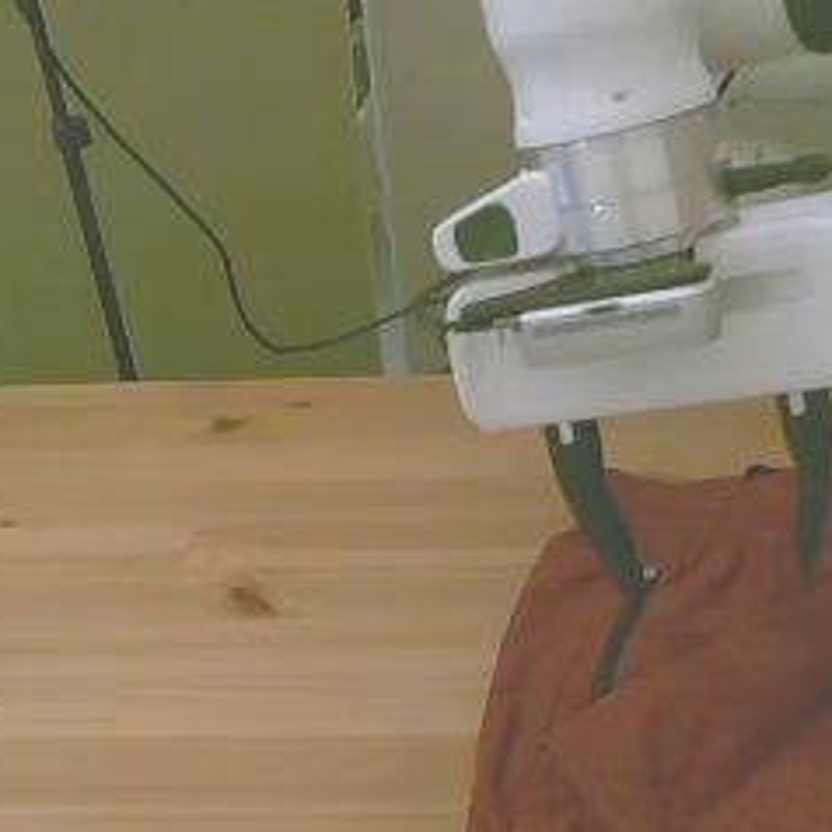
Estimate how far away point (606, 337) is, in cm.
61.2
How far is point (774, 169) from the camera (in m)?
0.573
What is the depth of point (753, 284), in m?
0.584
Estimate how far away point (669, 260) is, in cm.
58.0
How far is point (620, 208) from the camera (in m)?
0.560
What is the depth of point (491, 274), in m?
0.609
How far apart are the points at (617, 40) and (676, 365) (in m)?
0.142
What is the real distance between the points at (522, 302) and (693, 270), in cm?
8.1
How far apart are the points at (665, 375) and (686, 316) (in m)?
0.029
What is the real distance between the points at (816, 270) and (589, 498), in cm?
15.7
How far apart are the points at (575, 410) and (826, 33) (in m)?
0.198
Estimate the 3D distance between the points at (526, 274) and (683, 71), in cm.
10.8
